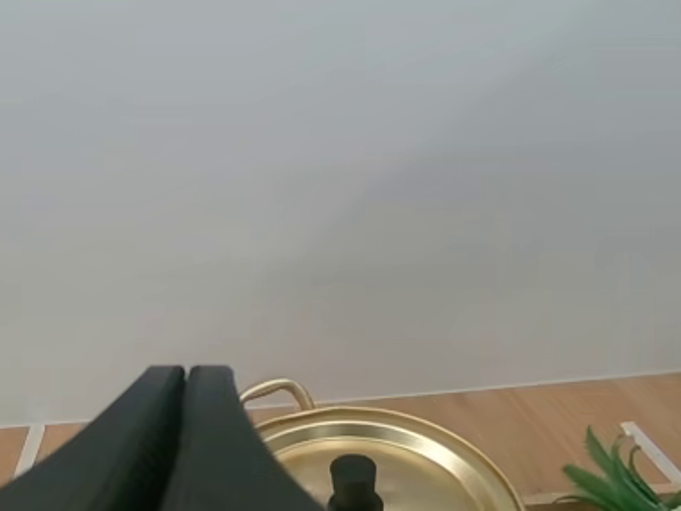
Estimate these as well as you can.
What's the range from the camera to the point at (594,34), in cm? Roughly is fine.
approx. 49 cm
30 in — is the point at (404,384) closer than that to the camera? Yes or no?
yes
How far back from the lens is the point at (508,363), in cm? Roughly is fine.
approx. 59 cm
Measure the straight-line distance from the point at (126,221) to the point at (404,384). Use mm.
approx. 259 mm
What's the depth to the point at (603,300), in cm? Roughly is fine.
approx. 58 cm
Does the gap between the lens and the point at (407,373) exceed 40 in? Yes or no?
no
